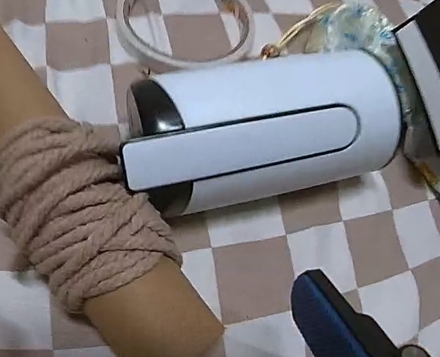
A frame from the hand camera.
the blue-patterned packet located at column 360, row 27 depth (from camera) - 0.24 meters
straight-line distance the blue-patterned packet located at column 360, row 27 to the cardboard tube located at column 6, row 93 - 0.22 meters
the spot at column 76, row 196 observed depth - 0.12 meters
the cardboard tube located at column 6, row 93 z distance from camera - 0.14 meters
